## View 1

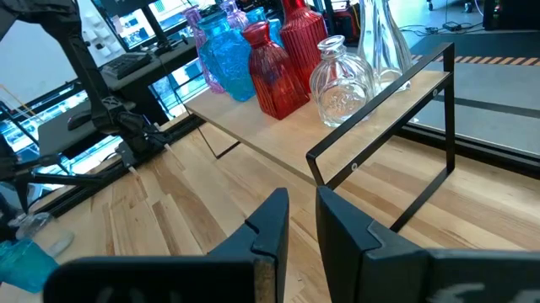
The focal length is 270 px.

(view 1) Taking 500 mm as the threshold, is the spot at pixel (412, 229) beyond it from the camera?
no
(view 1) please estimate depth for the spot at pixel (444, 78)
292 mm
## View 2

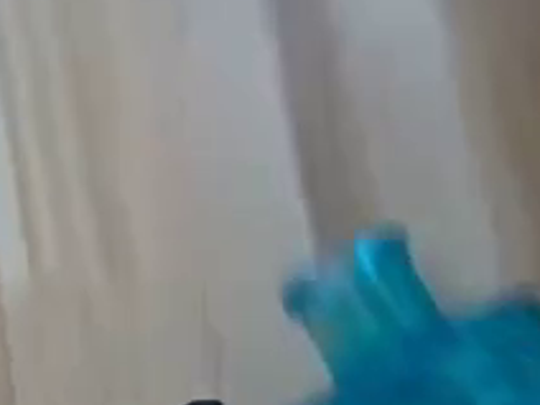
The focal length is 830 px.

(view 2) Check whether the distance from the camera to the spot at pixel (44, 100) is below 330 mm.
yes
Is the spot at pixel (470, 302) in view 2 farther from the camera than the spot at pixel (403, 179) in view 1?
no
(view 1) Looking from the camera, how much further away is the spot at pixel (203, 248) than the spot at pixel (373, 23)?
140 mm
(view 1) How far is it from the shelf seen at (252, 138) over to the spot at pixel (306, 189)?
158 mm
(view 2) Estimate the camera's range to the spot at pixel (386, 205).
209 mm
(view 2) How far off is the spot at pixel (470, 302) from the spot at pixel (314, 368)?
42 mm
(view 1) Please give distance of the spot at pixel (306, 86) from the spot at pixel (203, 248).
290 mm
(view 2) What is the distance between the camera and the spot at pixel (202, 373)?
213 mm
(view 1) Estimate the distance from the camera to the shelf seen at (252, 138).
338 mm
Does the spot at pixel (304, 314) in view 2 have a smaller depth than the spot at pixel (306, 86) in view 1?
yes
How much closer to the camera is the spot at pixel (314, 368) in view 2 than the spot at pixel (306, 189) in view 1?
244 mm
